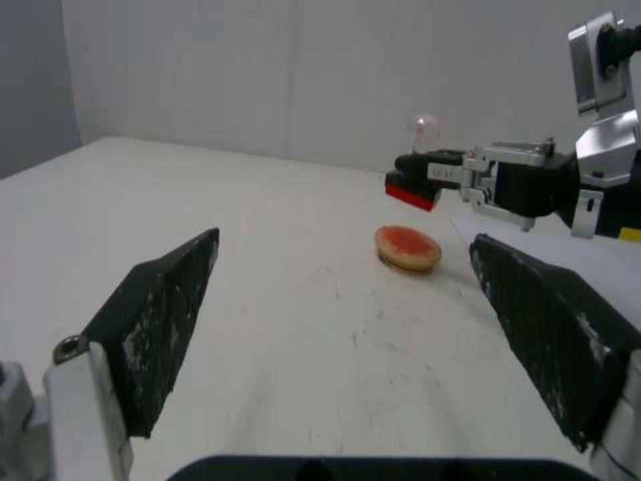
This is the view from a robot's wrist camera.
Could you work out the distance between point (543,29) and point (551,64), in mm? approximately 44 millimeters
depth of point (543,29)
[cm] approximately 51.1 centimeters
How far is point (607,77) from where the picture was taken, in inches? approximately 10.2 inches
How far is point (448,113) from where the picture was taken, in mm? approximately 572 millimeters
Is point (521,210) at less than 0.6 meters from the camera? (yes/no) yes
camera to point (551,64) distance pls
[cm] approximately 52.3 centimeters
